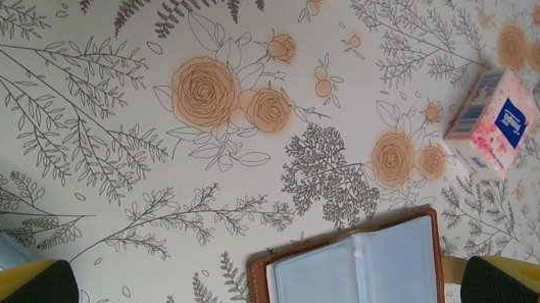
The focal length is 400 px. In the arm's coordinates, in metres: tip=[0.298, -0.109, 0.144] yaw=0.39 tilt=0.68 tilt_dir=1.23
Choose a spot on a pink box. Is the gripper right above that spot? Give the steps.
Pink box: pixel (494, 123)
Going straight down, the gripper lands at: (148, 205)
Offset right in the picture ≈ 0.248 m
Offset up in the picture ≈ 0.044 m
Picture right, in the arm's axes = (cos(yaw), sin(yaw)) = (cos(0.39), sin(0.39)) = (0.925, 0.380)
Picture up, in the arm's axes = (-sin(yaw), cos(yaw)) = (-0.380, 0.925)
Move = offset right * picture right + offset up * picture up = 0.248 * (0.925, 0.380) + 0.044 * (-0.380, 0.925) = (0.213, 0.135) m
New position = tip + move = (0.298, -0.109) + (0.213, 0.135) = (0.511, 0.026) m
Length of the move = sqrt(0.213^2 + 0.135^2) = 0.252 m
Lined up (within 0.02 m)? 0.252 >= 0.02, so no
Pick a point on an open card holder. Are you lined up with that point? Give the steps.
Open card holder: pixel (354, 289)
Going straight down, the gripper lands at: (148, 205)
Offset right in the picture ≈ 0.129 m
Offset up in the picture ≈ -0.064 m
Picture right, in the arm's axes = (cos(yaw), sin(yaw)) = (cos(0.39), sin(0.39)) = (0.925, 0.380)
Picture up, in the arm's axes = (-sin(yaw), cos(yaw)) = (-0.380, 0.925)
Move = offset right * picture right + offset up * picture up = 0.129 * (0.925, 0.380) + (-0.064) * (-0.380, 0.925) = (0.144, -0.010) m
New position = tip + move = (0.298, -0.109) + (0.144, -0.010) = (0.442, -0.119) m
Length of the move = sqrt(0.144^2 + (-0.010)^2) = 0.144 m
Lined up (within 0.02 m)? 0.144 >= 0.02, so no
